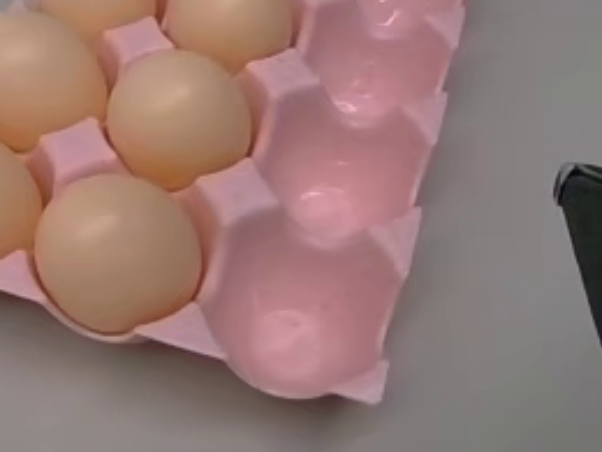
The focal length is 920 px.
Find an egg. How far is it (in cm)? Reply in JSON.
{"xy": [116, 251], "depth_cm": 20.8}
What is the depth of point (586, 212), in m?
0.101
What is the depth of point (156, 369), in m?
0.223
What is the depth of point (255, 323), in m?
0.221
